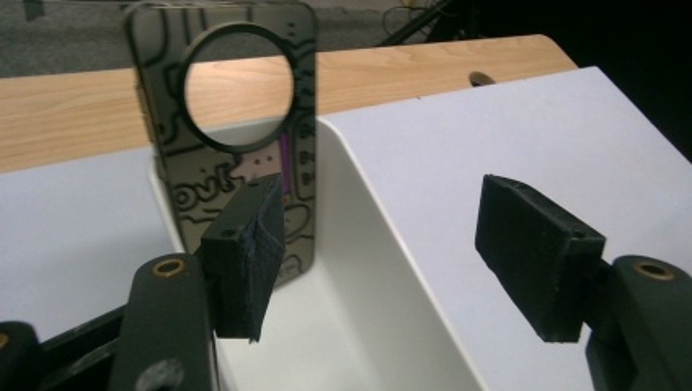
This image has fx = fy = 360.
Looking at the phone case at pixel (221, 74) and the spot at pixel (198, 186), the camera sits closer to the spot at pixel (198, 186).
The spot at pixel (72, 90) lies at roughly 27.9 centimeters from the camera.
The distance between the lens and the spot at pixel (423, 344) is 17.6 centimeters.
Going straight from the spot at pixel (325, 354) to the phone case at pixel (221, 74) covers 27.2 centimeters.
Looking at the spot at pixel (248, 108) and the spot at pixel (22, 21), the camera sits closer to the spot at pixel (248, 108).
